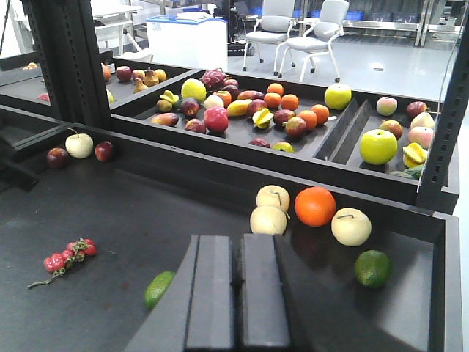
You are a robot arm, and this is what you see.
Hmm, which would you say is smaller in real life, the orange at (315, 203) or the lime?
lime
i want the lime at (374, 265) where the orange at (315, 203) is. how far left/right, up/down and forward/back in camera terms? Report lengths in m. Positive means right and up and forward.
-0.076, +0.099, +0.141
